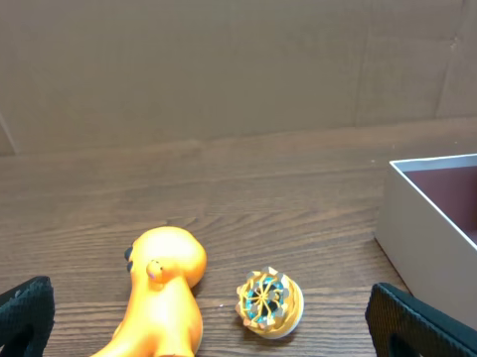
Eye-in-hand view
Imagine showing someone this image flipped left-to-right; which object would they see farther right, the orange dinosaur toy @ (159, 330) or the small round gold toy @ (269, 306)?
The orange dinosaur toy
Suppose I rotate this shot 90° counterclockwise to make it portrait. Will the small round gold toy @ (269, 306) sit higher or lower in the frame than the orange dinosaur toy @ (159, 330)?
Higher
